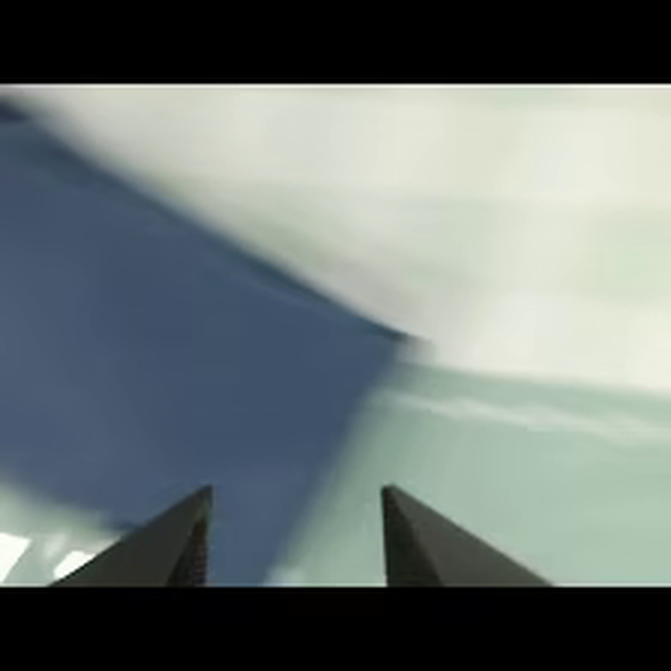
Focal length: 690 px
Of the two, pixel [618, 280] and pixel [301, 438], the farther is pixel [301, 438].
Between pixel [438, 235] and pixel [295, 444], the one closer to the camera is pixel [438, 235].
In this image, the depth of pixel [97, 348] is roughly 16 inches.
The depth at pixel [408, 519] is 7 inches.
From the lens, pixel [142, 151] is about 14 inches away.
Measured in 3D, the distance from pixel [142, 151] to pixel [97, 348] is 5 inches.
Straight-line distance, pixel [408, 519] to pixel [295, 444]: 8 inches.
